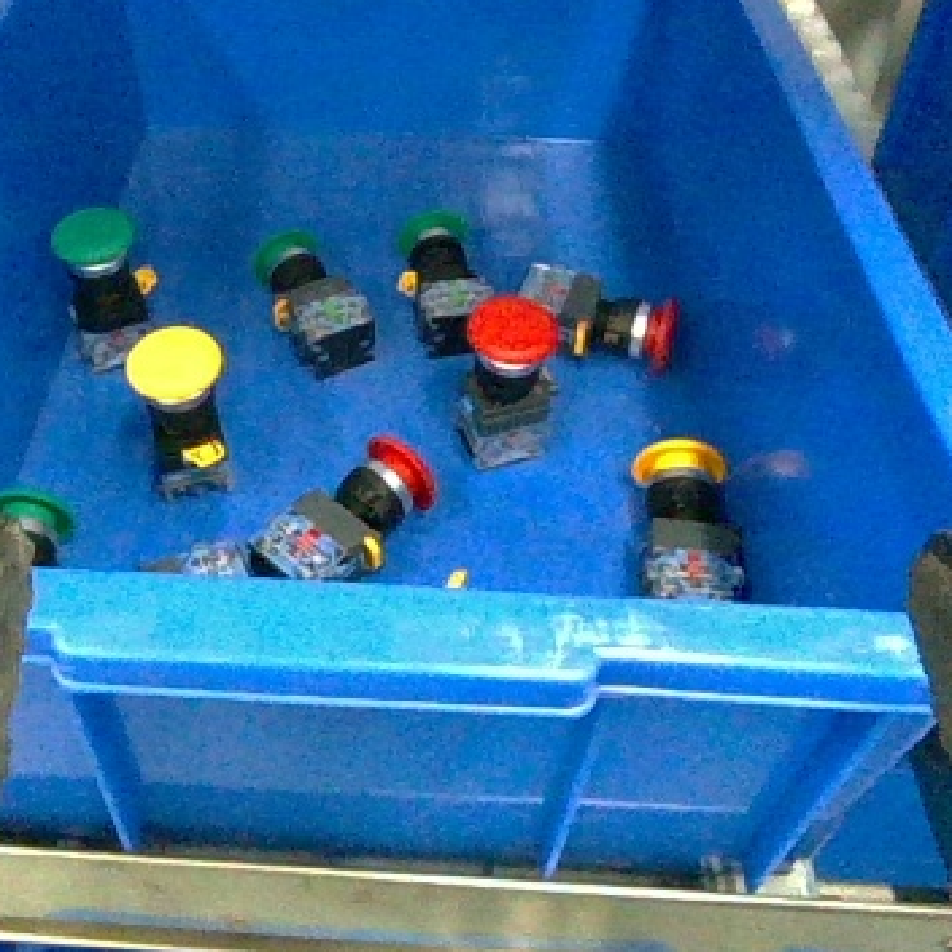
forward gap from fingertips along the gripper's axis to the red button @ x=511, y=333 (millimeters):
330
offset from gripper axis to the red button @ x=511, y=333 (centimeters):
right 5.5 / down 17.0
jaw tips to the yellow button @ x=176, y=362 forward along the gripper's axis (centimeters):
31.0
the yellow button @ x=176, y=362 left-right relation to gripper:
left
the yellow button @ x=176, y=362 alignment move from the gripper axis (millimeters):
left 88 / down 173
